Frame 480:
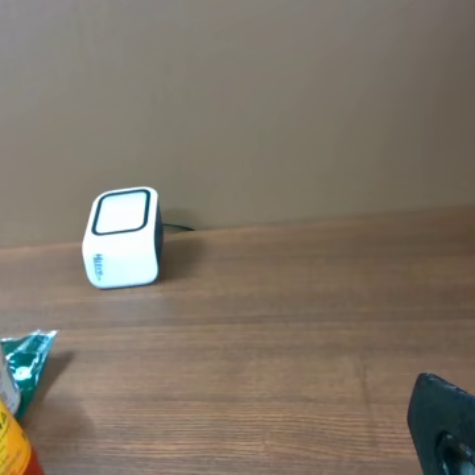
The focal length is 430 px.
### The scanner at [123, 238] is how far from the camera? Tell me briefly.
It's about 20.3in away.

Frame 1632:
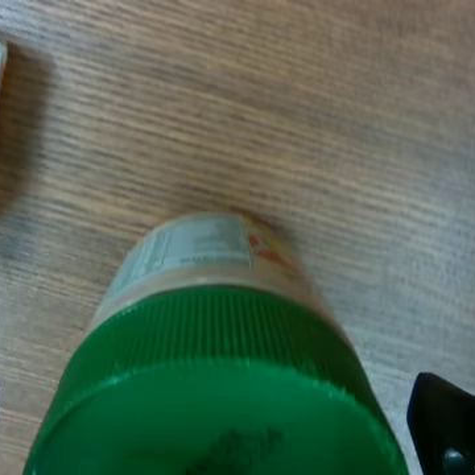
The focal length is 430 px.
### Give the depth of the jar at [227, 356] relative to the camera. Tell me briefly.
2.6in, roughly.

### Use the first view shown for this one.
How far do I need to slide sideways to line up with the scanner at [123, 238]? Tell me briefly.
I'd say 3.9in left.

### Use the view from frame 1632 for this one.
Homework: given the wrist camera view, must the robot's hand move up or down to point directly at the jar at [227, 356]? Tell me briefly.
Shift up.

